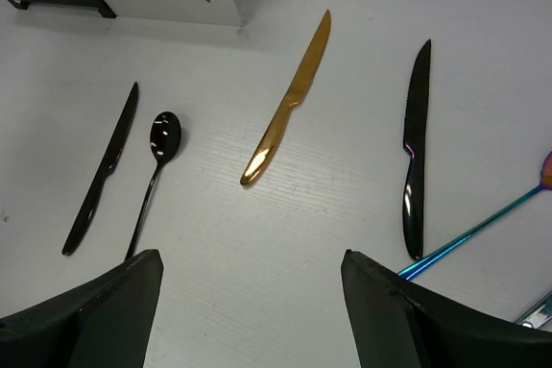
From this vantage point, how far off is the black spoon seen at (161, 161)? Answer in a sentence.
The black spoon seen at (161, 161) lies at roughly 0.404 m from the camera.
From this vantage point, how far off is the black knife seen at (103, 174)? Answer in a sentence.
The black knife seen at (103, 174) lies at roughly 0.423 m from the camera.
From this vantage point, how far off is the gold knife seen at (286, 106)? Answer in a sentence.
The gold knife seen at (286, 106) lies at roughly 0.386 m from the camera.
